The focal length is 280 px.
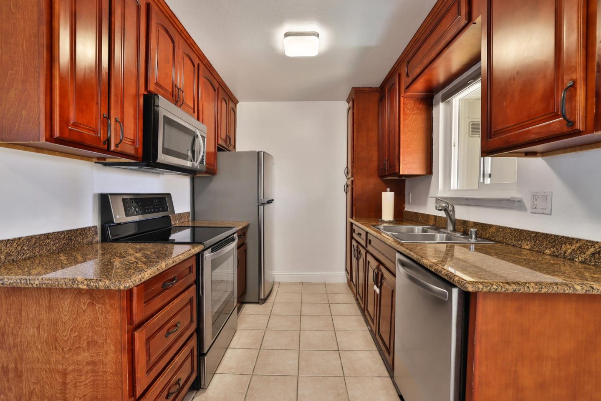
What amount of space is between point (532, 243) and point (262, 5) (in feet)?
6.74

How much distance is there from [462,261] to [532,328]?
307 mm

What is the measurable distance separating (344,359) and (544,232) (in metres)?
1.43

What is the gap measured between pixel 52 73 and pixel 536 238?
2.19 meters

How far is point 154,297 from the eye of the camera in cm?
117

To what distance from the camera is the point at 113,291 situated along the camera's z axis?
99cm

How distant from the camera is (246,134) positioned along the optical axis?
3.73 meters

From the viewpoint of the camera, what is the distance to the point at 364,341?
2.22 meters

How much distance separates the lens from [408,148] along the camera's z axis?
2619mm

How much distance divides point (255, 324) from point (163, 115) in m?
1.83

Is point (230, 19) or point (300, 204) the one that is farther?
point (300, 204)

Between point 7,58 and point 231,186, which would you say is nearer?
point 7,58

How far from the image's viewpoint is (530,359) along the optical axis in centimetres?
93

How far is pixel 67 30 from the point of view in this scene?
43.0 inches

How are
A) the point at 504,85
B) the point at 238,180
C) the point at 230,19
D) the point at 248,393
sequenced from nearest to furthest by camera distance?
the point at 504,85
the point at 248,393
the point at 230,19
the point at 238,180

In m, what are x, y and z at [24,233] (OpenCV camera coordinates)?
(-1.21, 0.15, 1.23)

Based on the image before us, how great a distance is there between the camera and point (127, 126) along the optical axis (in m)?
1.50

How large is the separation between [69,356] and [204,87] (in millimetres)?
2221

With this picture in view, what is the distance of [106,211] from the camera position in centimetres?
167

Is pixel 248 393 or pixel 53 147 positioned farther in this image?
pixel 248 393

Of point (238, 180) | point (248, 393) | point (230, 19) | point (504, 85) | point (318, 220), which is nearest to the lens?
point (504, 85)

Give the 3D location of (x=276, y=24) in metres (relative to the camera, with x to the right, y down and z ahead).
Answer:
(-0.17, -1.26, 2.02)

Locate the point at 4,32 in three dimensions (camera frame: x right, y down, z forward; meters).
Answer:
(-1.08, -0.61, 1.03)
